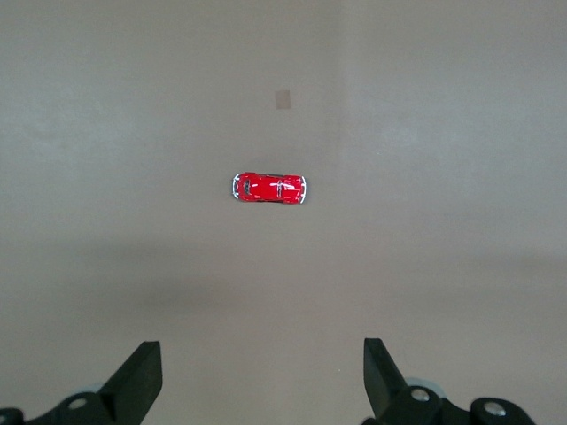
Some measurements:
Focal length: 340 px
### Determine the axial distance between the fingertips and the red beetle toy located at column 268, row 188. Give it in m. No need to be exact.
0.38 m

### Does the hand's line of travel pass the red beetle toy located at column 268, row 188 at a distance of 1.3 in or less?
no

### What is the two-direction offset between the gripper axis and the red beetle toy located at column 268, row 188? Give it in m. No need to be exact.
0.02 m to the left / 0.07 m up

